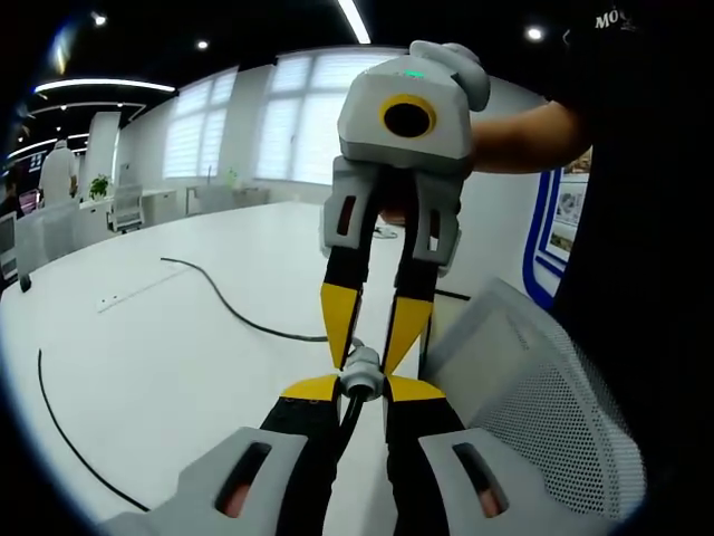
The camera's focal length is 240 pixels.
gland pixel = 362,375
